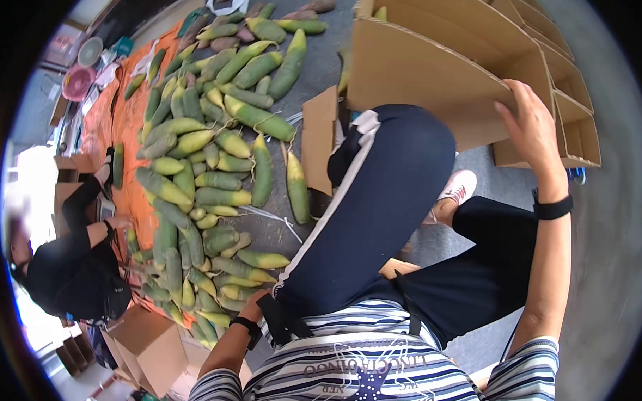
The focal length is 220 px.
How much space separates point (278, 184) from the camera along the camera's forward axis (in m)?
0.685

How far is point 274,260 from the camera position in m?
0.656

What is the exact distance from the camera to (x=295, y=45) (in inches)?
22.64

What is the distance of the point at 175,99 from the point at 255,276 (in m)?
0.646

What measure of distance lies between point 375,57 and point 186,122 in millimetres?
562

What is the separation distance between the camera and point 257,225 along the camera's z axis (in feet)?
2.287

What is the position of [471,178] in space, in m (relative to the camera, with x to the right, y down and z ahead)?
(0.464, -0.075, 0.553)

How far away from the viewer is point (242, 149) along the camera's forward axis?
1.921 ft

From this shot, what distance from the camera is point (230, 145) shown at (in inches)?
22.94

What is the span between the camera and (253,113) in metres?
0.598

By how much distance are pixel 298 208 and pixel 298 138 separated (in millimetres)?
214

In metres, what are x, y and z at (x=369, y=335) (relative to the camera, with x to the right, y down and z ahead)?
(0.060, 0.170, 0.229)

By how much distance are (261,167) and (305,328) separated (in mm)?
473

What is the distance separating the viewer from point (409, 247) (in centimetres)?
61.7

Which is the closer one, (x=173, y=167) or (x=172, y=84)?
(x=173, y=167)

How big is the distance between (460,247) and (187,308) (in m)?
0.986

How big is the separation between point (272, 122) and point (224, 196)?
0.896 feet

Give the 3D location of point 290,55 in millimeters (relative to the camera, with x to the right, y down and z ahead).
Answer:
(-103, -467, 579)

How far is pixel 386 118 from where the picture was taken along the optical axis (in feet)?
0.690
